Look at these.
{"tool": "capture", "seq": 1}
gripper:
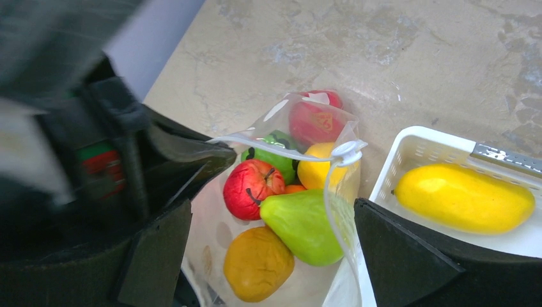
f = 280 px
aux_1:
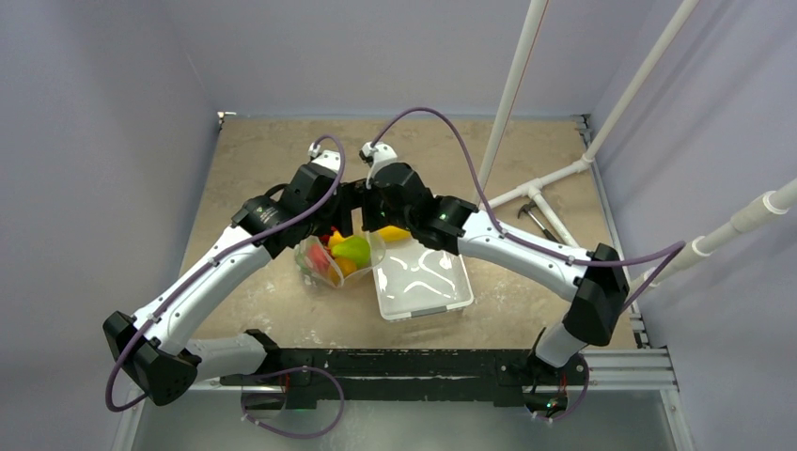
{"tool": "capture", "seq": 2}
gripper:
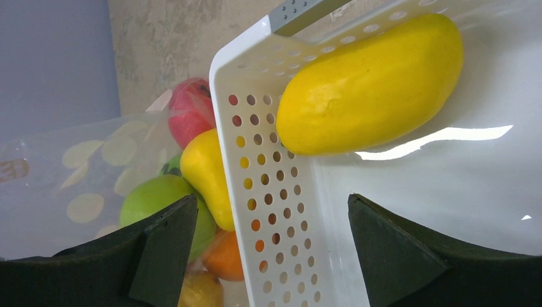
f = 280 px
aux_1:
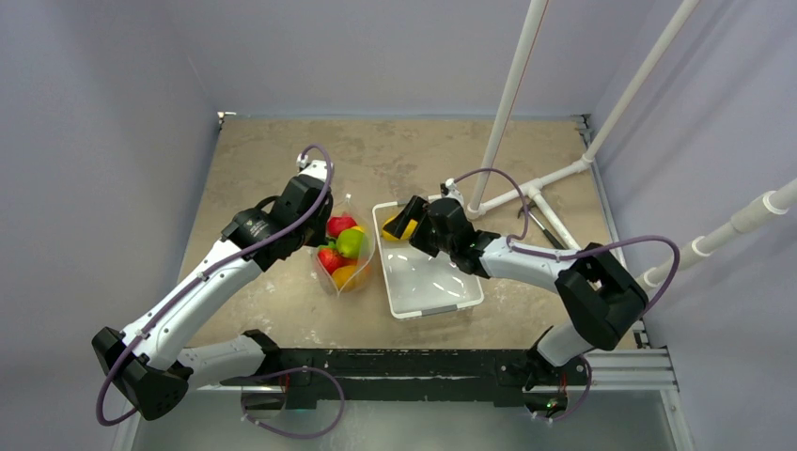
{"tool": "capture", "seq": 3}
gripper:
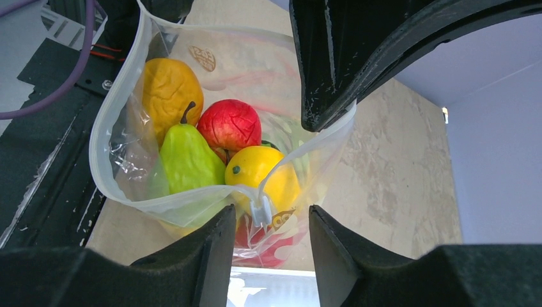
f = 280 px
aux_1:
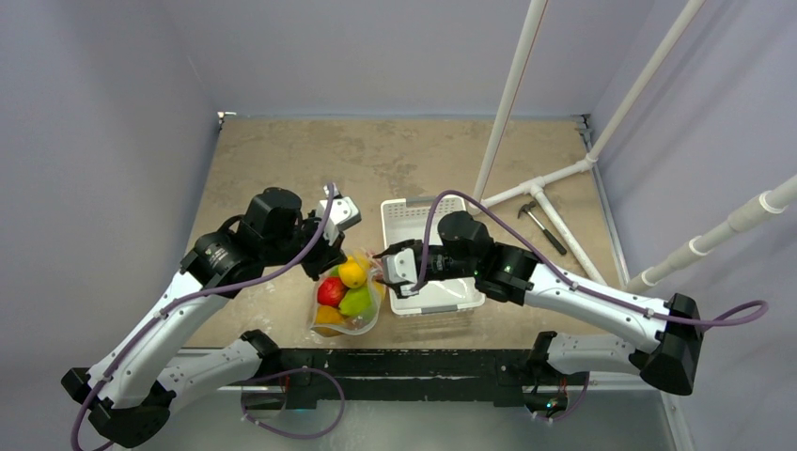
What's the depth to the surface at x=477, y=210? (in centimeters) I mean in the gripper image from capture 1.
26.3
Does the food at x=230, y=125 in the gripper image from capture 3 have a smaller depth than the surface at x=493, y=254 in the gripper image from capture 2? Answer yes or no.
no
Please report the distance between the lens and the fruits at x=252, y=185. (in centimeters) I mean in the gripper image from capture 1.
28.4
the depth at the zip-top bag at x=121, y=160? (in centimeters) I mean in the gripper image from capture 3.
20.7
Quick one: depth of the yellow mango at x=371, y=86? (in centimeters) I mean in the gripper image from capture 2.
14.9
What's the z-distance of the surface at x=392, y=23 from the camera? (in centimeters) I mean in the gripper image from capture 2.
14.8
